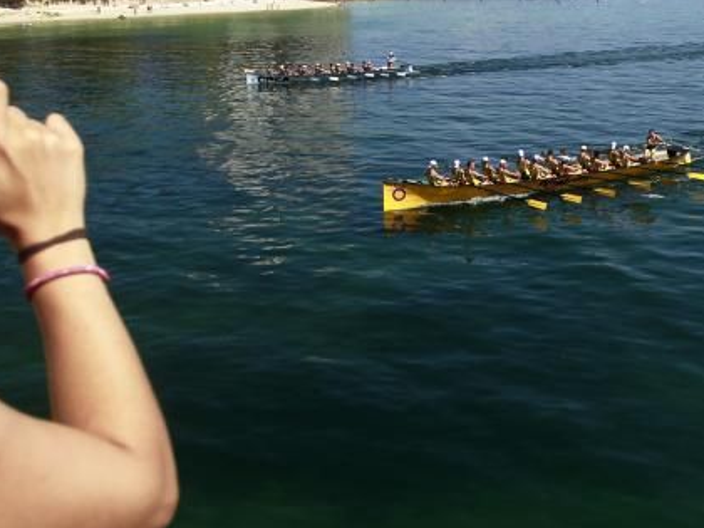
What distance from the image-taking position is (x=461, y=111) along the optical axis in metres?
49.6

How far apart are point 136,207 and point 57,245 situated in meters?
30.2

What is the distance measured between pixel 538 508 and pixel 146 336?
992 cm

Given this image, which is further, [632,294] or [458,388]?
[632,294]

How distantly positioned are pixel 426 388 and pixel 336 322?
3.85 metres

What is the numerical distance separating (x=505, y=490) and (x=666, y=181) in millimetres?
19933

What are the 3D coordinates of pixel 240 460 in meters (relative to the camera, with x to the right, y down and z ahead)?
(-1.60, 2.93, 15.86)

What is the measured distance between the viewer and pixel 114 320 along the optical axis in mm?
2447

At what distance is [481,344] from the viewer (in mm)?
19593

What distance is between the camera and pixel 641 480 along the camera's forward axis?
14169 millimetres

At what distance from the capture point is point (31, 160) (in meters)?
2.48

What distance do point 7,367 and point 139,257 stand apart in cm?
723

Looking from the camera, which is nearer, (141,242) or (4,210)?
(4,210)

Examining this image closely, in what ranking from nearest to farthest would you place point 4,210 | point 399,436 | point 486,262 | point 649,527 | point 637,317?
1. point 4,210
2. point 649,527
3. point 399,436
4. point 637,317
5. point 486,262

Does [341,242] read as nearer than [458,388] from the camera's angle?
No

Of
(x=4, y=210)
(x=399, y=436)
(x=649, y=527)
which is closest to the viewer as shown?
(x=4, y=210)

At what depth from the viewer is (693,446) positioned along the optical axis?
1493cm

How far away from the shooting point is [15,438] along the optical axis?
205 cm

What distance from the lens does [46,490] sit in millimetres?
2088

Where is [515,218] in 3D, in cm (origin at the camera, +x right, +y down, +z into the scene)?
(472, -129, 2833)

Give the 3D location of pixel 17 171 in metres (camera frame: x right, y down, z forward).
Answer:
(-0.77, -0.22, 2.49)

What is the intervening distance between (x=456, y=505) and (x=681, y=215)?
54.2 feet

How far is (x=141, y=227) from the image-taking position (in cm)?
2964
